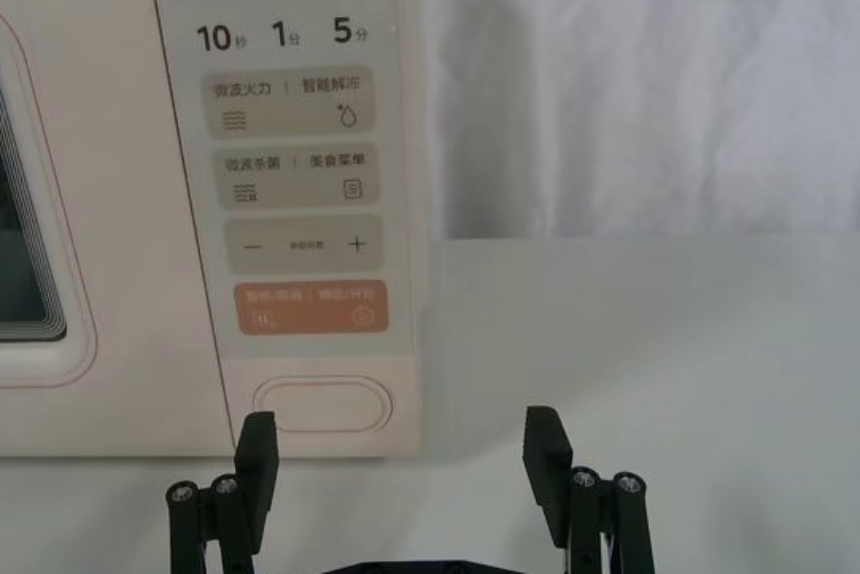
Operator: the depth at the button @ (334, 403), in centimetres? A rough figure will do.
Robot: The button @ (334, 403) sits about 26 cm away.
